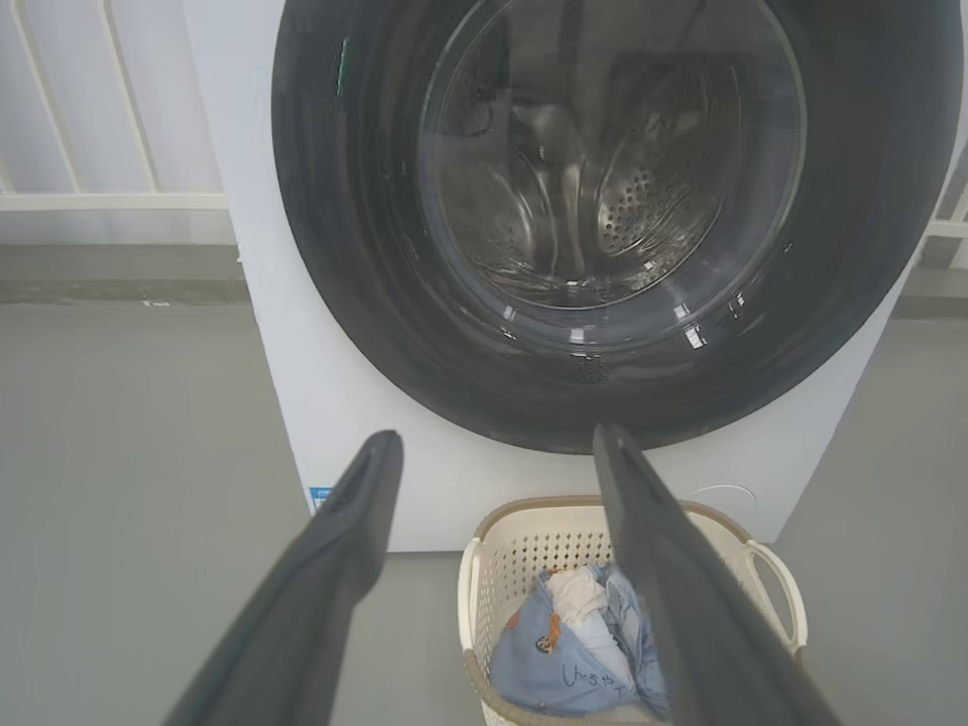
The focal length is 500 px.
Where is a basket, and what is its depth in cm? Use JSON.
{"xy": [540, 532], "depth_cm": 56.0}
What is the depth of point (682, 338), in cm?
45.5
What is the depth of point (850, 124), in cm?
34.8
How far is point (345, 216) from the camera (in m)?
0.373
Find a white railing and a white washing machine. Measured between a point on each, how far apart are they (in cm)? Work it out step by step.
White railing: at (8, 200), depth ≈ 115.2 cm
White washing machine: at (581, 198), depth ≈ 44.2 cm
Offset in the image plane ≈ 132.3 cm
Depth offset = 115.2 - 44.2 = 71.0 cm
Distance = √(offset in the image plane² + depth offset²) = √(132.3² + 71.0²) = 150.1 cm
